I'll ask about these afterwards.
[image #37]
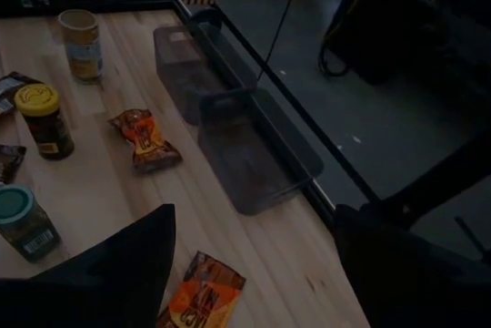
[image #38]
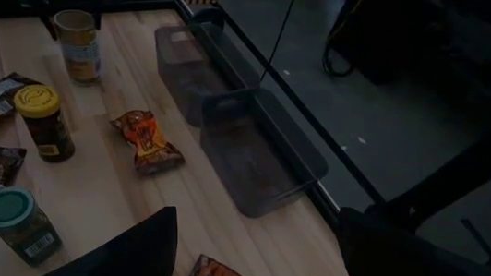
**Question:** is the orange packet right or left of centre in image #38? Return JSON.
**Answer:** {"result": "left"}

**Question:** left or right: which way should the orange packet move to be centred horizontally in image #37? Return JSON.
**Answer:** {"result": "right"}

